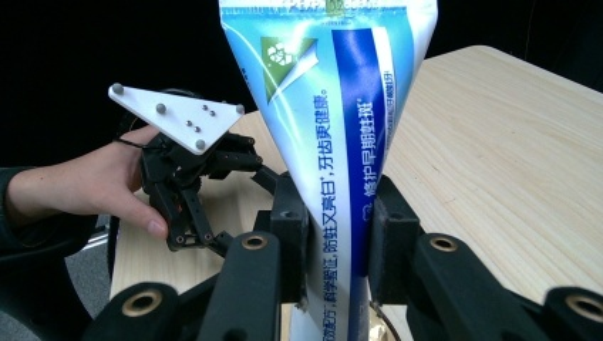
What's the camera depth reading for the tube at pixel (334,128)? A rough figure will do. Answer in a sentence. The camera sees the tube at pixel (334,128) at a depth of 8 cm.
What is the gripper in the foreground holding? A toothpaste tube
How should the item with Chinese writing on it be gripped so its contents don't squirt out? Gently, without squeezing hard
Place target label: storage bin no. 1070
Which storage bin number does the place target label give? The label gives storage bin no. 1070.
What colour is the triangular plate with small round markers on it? White
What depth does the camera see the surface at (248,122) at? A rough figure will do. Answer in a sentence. Looking through the camera, the surface at (248,122) is about 45 cm away.
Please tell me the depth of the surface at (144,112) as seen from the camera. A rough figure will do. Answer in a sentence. Along the camera's viewing axis, the surface at (144,112) is 20 cm out.
